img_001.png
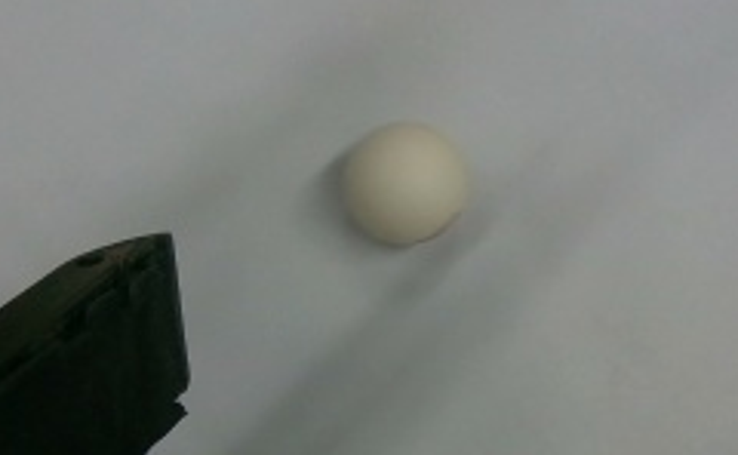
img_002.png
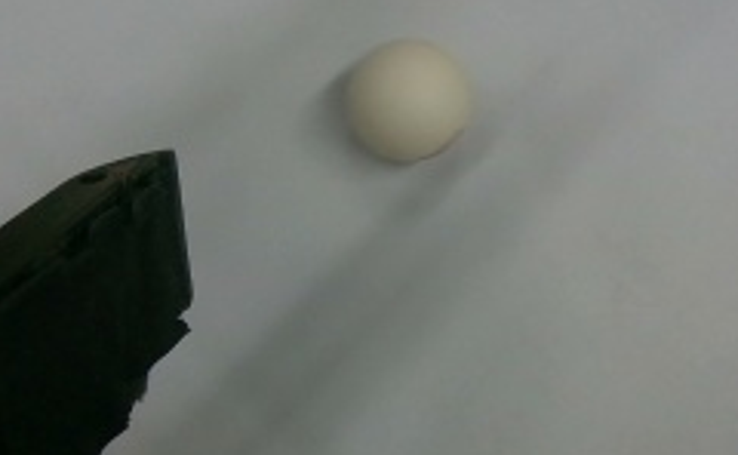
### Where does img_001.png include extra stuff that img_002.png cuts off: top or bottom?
Top

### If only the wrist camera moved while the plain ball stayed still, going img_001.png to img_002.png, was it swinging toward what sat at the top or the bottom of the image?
The bottom

